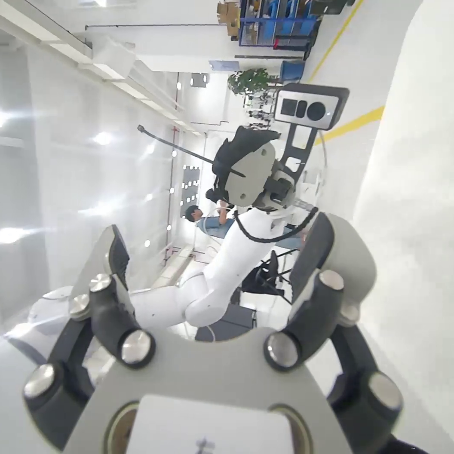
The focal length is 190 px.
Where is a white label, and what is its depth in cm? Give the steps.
Pixel: (169, 424)
Opposite edges: (134, 424), (289, 424)
Size in the image = 289 - 134 = 155 px
Actual size ≈ 3.8 cm
Depth = focal length · actual size / size in the image = 190 · 3.8 / 155 = 4.7 cm
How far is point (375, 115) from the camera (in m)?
1.582
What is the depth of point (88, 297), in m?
0.077
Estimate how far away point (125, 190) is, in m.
5.818
